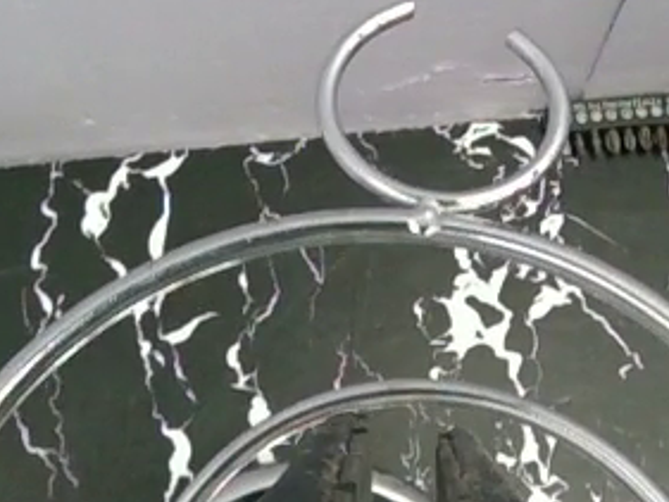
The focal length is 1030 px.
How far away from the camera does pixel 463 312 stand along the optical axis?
0.42 metres

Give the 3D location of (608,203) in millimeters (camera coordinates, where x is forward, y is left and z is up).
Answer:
(444, -120, 20)

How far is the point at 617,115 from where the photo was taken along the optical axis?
0.45 meters

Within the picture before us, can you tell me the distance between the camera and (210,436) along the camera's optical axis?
405mm

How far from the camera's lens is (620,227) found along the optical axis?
439 millimetres

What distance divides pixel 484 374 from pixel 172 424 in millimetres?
126

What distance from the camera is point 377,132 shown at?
45.9 centimetres

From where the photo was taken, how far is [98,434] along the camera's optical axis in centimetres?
40.5

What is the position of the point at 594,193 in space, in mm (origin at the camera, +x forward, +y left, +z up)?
(446, -114, 25)

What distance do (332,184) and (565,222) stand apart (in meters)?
0.10

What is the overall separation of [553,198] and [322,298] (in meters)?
0.11

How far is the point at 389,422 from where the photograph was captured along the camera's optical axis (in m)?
0.41

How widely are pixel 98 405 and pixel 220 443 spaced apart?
0.05 metres

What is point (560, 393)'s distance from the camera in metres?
0.41

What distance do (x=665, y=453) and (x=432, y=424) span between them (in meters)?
0.10

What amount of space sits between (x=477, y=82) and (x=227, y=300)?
0.454ft

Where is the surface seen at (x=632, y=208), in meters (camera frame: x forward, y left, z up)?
(0.443, -0.131, 0.018)

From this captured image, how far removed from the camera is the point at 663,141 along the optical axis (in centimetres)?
45.3
